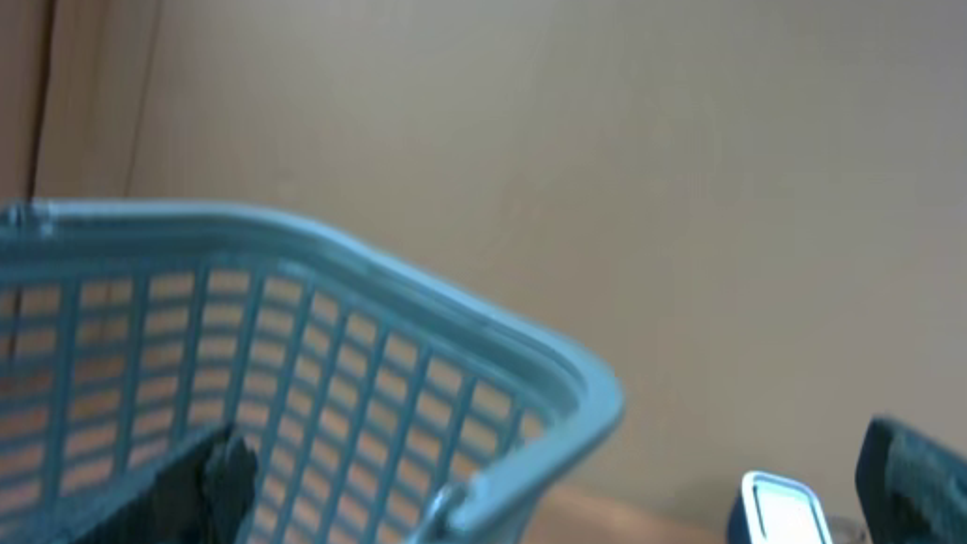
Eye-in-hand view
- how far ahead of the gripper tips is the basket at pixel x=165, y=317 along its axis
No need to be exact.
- The basket at pixel x=165, y=317 is 24 centimeters ahead.
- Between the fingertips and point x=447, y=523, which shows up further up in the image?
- The fingertips are further up in the image.
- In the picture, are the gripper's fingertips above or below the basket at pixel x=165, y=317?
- In the picture, the gripper's fingertips are below the basket at pixel x=165, y=317.
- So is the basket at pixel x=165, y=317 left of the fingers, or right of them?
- Left, no doubt.
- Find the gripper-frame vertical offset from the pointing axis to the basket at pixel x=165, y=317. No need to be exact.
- Shift 14 centimeters down.
